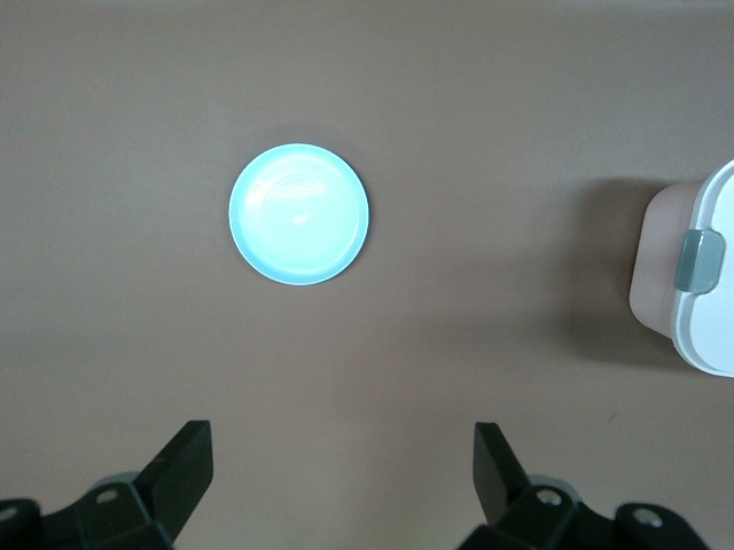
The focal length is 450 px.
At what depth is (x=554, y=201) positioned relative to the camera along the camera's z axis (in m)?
0.598

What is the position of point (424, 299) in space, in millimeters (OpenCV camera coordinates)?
(75, 27, 619)

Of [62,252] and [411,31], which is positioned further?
[62,252]

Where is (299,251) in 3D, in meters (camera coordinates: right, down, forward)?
(-0.097, -0.039, 0.608)

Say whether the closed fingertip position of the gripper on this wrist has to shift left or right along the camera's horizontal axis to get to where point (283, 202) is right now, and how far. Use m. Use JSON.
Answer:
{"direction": "left", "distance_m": 0.106}

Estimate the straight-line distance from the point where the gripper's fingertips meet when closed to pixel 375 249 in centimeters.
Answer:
45.9

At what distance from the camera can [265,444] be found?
652 mm

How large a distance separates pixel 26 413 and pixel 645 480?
0.919 m

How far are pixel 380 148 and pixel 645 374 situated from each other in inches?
19.34

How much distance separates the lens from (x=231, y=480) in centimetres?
66.2

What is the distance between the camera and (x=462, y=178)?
596 mm

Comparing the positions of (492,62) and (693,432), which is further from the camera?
(693,432)

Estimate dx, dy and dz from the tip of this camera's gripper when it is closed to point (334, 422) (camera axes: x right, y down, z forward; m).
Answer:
(-0.043, 0.145, 0.481)

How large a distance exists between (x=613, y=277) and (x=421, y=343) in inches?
11.01

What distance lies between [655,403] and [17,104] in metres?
0.976

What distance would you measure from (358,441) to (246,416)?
16.8 centimetres

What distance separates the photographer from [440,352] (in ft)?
2.065

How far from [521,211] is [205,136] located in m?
0.437

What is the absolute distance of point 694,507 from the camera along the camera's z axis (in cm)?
65.6

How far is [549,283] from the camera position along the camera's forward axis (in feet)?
2.014

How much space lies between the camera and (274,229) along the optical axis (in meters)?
0.604

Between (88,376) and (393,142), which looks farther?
(88,376)

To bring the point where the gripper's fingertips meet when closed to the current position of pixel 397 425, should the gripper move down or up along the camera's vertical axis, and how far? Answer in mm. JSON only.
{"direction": "down", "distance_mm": 150}

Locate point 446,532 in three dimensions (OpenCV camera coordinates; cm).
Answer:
(11.5, 38.2, 66.8)

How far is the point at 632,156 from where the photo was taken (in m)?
0.589
